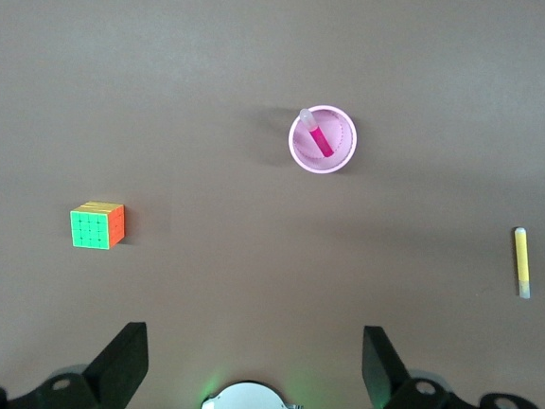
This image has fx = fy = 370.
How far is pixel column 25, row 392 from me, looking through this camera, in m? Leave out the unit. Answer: 0.746
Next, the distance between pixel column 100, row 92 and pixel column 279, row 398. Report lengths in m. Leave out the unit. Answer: 0.635
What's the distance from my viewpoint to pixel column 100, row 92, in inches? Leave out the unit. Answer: 22.8
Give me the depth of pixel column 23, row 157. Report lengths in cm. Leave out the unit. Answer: 61.3
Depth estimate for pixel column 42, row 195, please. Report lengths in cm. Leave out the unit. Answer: 62.9
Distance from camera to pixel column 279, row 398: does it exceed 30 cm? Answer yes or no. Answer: Yes
